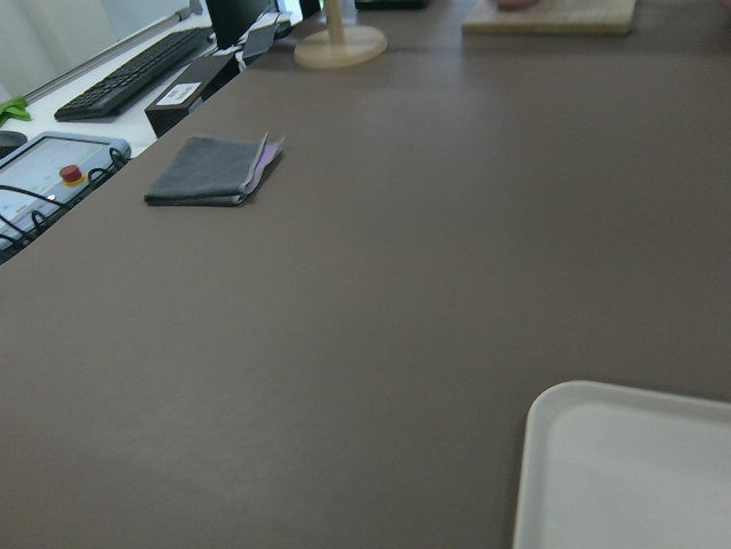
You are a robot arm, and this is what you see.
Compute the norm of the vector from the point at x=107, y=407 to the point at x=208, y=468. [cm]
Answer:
Roughly 10.3 centimetres.
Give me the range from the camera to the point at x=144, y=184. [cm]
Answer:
Roughly 65.1 centimetres.
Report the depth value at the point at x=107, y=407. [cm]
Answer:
Roughly 38.5 centimetres.
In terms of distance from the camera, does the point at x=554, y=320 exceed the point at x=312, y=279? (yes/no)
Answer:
No.
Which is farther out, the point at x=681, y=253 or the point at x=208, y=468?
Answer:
The point at x=681, y=253.
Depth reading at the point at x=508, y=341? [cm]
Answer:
Roughly 39.1 centimetres.
